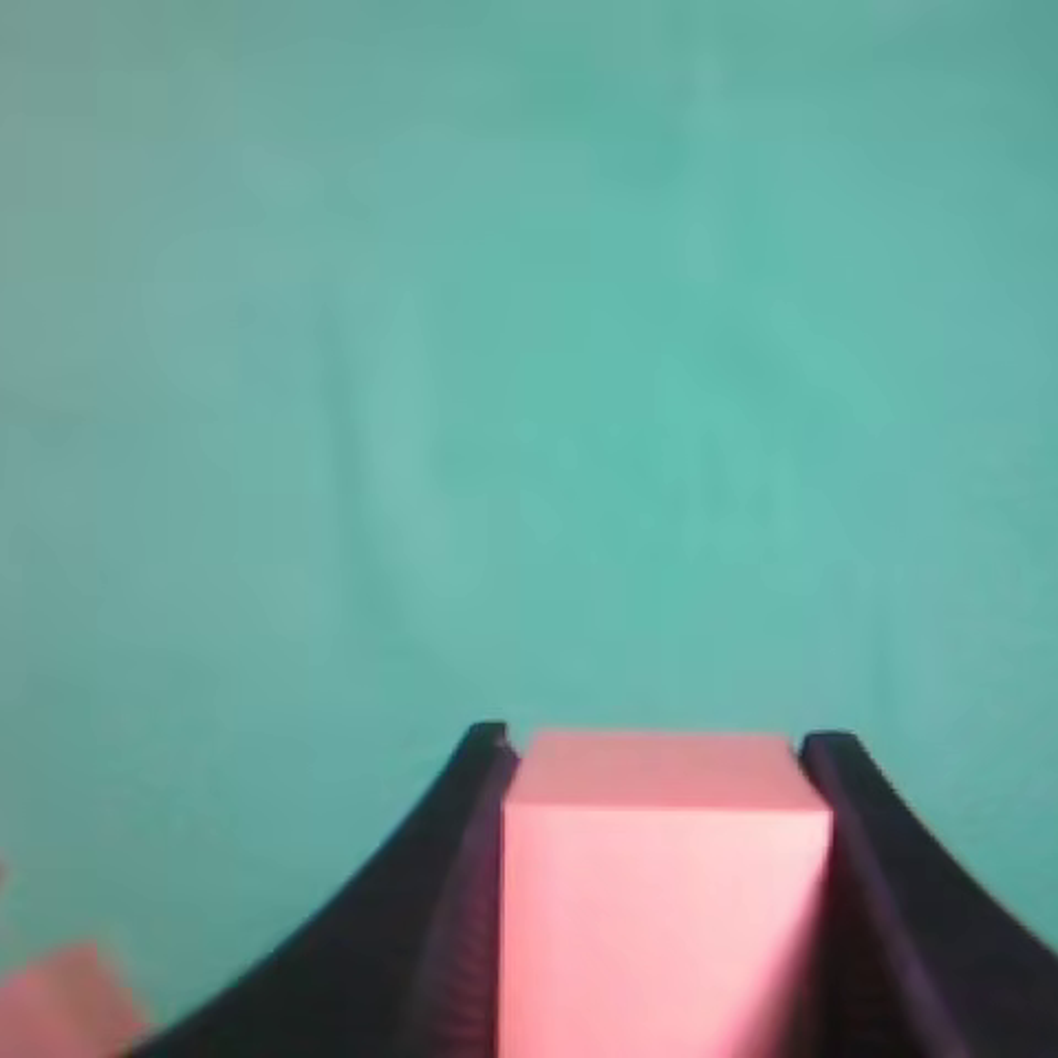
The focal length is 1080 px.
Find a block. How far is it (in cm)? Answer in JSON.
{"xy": [664, 858], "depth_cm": 9.5}
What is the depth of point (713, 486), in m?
0.306
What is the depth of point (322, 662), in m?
0.305
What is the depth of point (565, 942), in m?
0.093
